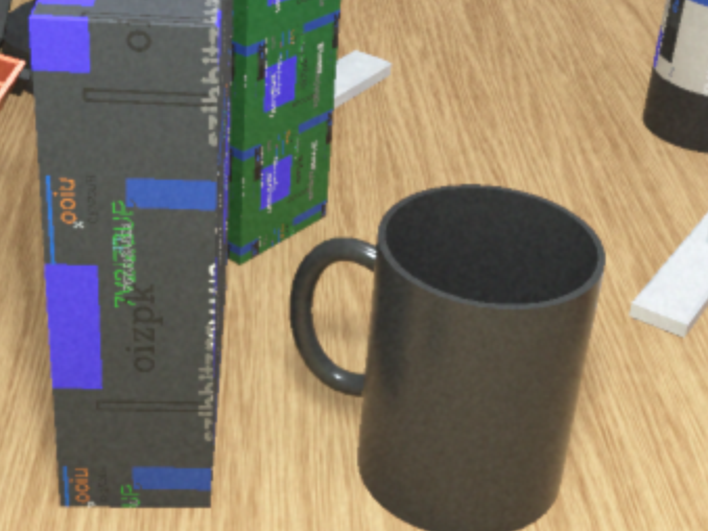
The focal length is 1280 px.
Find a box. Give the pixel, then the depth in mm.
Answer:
(136, 182), 432 mm

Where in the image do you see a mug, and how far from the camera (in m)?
[464, 364], 0.465 m

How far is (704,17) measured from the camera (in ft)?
2.488

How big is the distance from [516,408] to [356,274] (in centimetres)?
20.0

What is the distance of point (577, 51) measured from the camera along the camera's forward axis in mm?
923

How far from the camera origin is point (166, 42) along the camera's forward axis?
0.404 m

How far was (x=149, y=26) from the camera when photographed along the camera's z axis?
0.401 m

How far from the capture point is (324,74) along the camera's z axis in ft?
2.133

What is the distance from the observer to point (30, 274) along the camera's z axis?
64.2cm

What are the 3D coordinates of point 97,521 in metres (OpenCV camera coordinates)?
(-0.099, 0.099, 0.508)

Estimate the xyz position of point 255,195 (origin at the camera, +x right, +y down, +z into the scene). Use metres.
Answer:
(-0.049, -0.035, 0.646)

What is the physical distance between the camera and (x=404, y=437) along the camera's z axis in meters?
0.497

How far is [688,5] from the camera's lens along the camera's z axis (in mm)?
764
